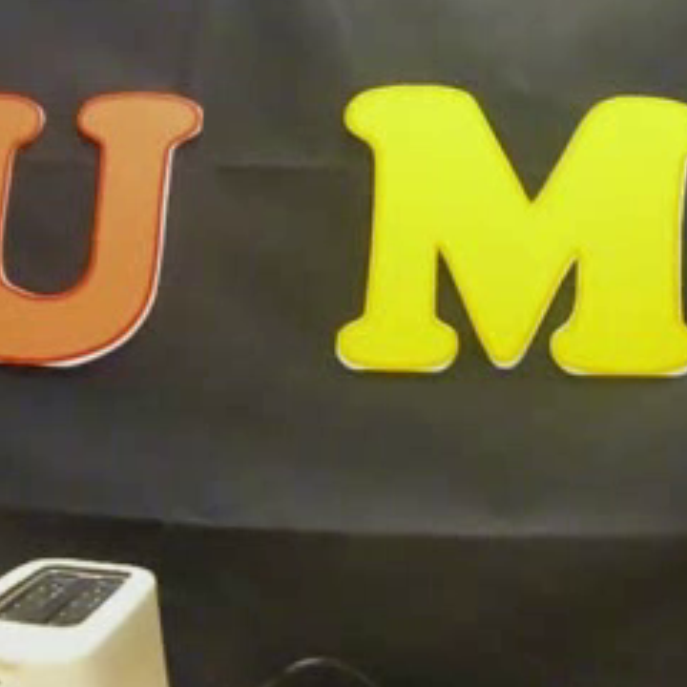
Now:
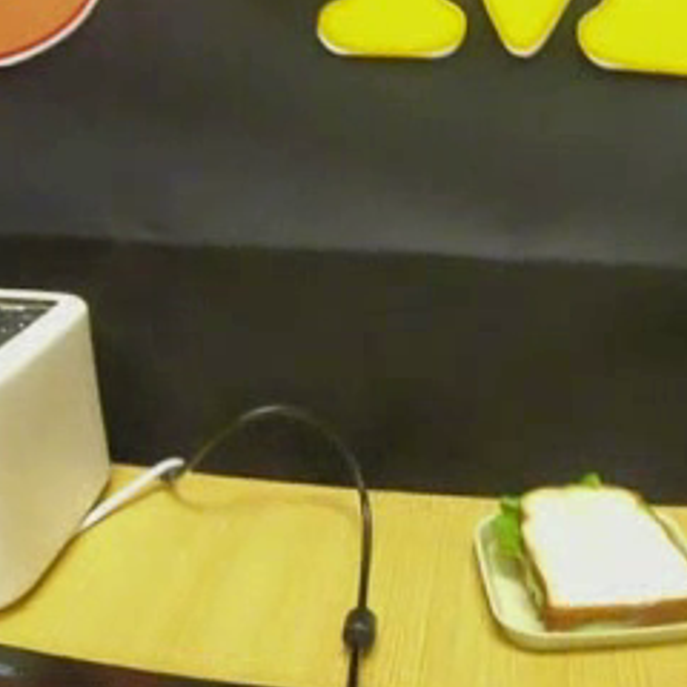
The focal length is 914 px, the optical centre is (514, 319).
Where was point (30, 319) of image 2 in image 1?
[109, 586]
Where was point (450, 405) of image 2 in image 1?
[456, 665]
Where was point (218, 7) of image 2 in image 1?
[250, 322]
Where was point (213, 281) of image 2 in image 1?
[251, 560]
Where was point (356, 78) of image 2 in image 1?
[369, 389]
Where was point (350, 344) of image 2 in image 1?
[371, 605]
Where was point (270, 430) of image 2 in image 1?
[312, 677]
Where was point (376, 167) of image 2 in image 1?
[389, 459]
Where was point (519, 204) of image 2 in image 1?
[509, 486]
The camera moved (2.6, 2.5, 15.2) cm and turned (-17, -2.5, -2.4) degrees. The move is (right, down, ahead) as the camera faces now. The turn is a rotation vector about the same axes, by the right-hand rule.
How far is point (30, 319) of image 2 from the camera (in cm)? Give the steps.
Match in image 1: (109, 586)
Lens distortion: too large to triangulate
Estimated depth ≈ 54.6 cm
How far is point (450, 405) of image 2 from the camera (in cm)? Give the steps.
Match in image 1: (456, 665)
Lens distortion: too large to triangulate
Estimated depth ≈ 74.1 cm
